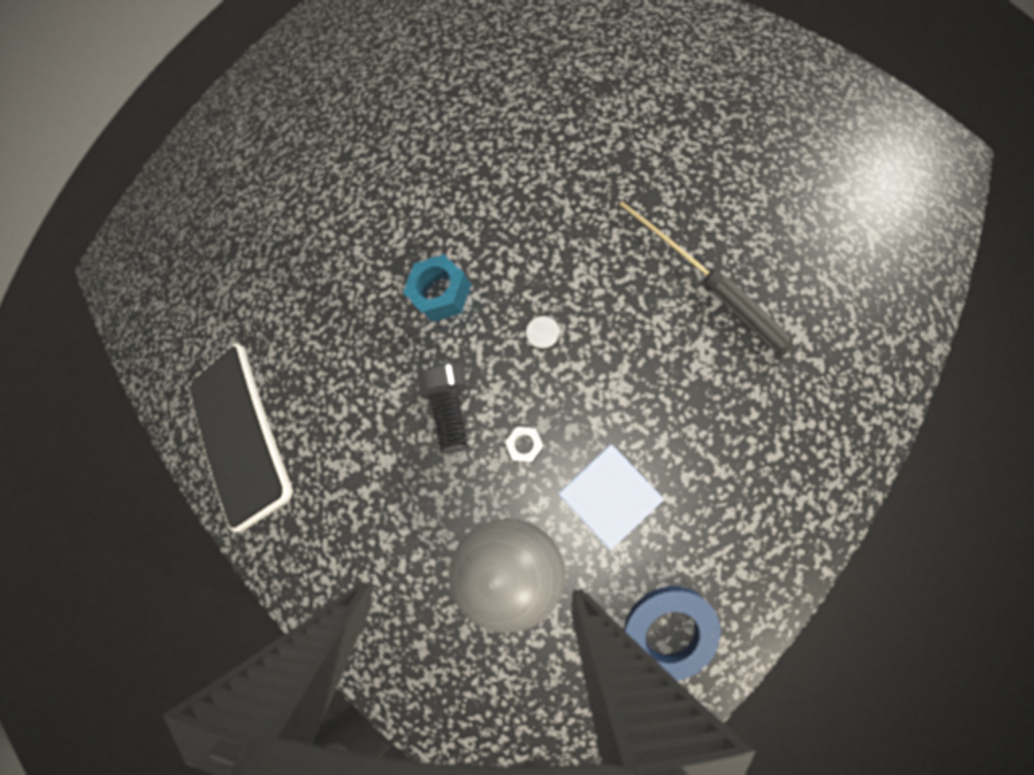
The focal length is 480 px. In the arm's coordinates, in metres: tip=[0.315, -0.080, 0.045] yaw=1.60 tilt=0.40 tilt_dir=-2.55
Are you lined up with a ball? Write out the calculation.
Ball: pixel (506, 575)
Where the gripper would land: (512, 571)
Error right in the image ≈ -0.003 m
Error up in the image ≈ -0.002 m
Image right, in the arm's axes = (cos(yaw), sin(yaw)) = (cos(1.60), sin(1.60)) = (-0.029, 1.000)
Image up, in the arm's axes = (-sin(yaw), cos(yaw)) = (-1.000, -0.029)
Move = error right × image right + error up × image up = -0.003 × (-0.029, 1.000) + (-0.002) × (-1.000, -0.029) = (0.002, -0.003) m
Goal = tip + move = (0.315, -0.080) + (0.002, -0.003) = (0.317, -0.083) m
Length of the move = √(0.002² + (-0.003)²) = 0.004 m
Lined up (within 0.02 m)? 0.004 < 0.02, so yes
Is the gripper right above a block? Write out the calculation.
Block: pixel (609, 496)
Where the gripper would land: (512, 571)
Error right in the image ≈ 0.046 m
Error up in the image ≈ 0.037 m
Image right, in the arm's axes = (cos(yaw), sin(yaw)) = (cos(1.60), sin(1.60)) = (-0.029, 1.000)
Image up, in the arm's axes = (-sin(yaw), cos(yaw)) = (-1.000, -0.029)
Move = error right × image right + error up × image up = 0.046 × (-0.029, 1.000) + 0.037 × (-1.000, -0.029) = (-0.038, 0.045) m
Goal = tip + move = (0.315, -0.080) + (-0.038, 0.045) = (0.277, -0.035) m
Length of the move = √((-0.038)² + 0.045²) = 0.059 m
Lined up (within 0.02 m)? 0.059 ≥ 0.02, so no
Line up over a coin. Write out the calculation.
Coin: pixel (543, 331)
Where the gripper would land: (512, 571)
Error right in the image ≈ 0.006 m
Error up in the image ≈ 0.143 m
Image right, in the arm's axes = (cos(yaw), sin(yaw)) = (cos(1.60), sin(1.60)) = (-0.029, 1.000)
Image up, in the arm's axes = (-sin(yaw), cos(yaw)) = (-1.000, -0.029)
Move = error right × image right + error up × image up = 0.006 × (-0.029, 1.000) + 0.143 × (-1.000, -0.029) = (-0.143, 0.002) m
Goal = tip + move = (0.315, -0.080) + (-0.143, 0.002) = (0.172, -0.078) m
Length of the move = √((-0.143)² + 0.002²) = 0.143 m
Lined up before the move (within 0.02 m)? 0.143 ≥ 0.02, so no
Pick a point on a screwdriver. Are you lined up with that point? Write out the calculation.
Screwdriver: pixel (735, 301)
Where the gripper would land: (512, 571)
Error right in the image ≈ 0.131 m
Error up in the image ≈ 0.153 m
Image right, in the arm's axes = (cos(yaw), sin(yaw)) = (cos(1.60), sin(1.60)) = (-0.029, 1.000)
Image up, in the arm's axes = (-sin(yaw), cos(yaw)) = (-1.000, -0.029)
Move = error right × image right + error up × image up = 0.131 × (-0.029, 1.000) + 0.153 × (-1.000, -0.029) = (-0.157, 0.127) m
Goal = tip + move = (0.315, -0.080) + (-0.157, 0.127) = (0.158, 0.047) m
Length of the move = √((-0.157)² + 0.127²) = 0.202 m
Lined up (within 0.02 m)? 0.202 ≥ 0.02, so no
